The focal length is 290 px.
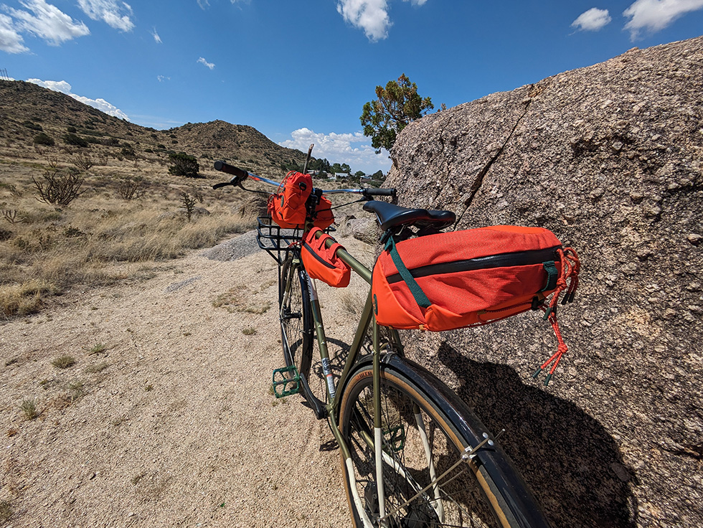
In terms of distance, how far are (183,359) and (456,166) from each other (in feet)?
12.2

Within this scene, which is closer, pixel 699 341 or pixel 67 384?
pixel 699 341

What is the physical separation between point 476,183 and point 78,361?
182 inches

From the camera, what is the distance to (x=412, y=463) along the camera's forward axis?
2.15 m

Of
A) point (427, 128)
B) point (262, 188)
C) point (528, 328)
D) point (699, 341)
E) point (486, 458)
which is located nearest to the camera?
point (486, 458)

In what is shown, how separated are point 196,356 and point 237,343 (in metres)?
0.49

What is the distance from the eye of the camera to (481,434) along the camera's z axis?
971 millimetres

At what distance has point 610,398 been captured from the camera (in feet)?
4.61

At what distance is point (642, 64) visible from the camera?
1419mm

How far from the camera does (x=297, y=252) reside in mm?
2498

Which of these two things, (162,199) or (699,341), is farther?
(162,199)

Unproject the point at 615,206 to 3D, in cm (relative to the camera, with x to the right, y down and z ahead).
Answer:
(131, -28, 142)

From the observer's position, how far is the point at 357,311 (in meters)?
4.35

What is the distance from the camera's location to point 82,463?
2.26m

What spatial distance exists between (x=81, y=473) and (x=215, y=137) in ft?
238

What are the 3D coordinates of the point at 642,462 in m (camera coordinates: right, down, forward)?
(1.33, 0.91, 1.31)

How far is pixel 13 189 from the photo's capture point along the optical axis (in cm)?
1123

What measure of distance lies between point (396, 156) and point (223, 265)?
519 cm

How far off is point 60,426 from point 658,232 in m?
4.46

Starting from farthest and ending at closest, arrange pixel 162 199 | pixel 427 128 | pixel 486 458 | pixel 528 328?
1. pixel 162 199
2. pixel 427 128
3. pixel 528 328
4. pixel 486 458

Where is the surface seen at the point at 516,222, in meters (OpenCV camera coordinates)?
(1.05, -0.26, 1.83)

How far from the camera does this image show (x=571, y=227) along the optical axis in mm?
1585

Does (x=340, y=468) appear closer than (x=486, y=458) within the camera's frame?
No
